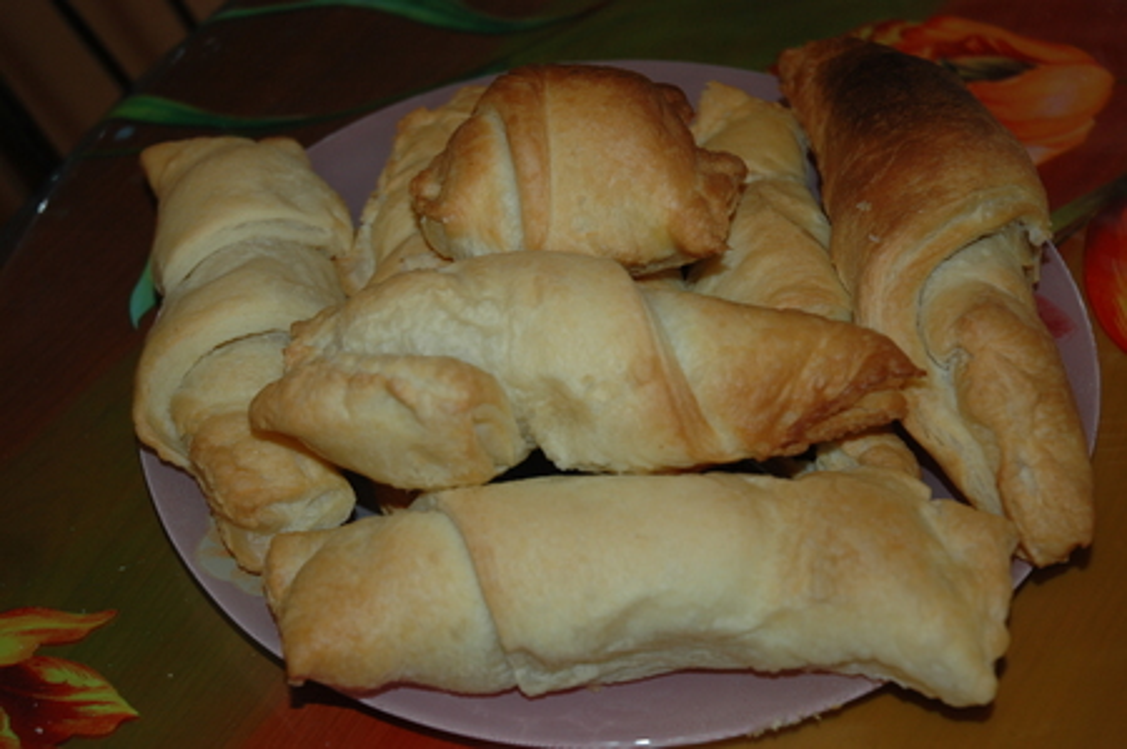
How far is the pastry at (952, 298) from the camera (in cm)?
55.0
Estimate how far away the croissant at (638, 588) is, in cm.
47.9
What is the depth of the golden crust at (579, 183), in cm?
54.2
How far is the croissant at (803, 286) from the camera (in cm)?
56.0
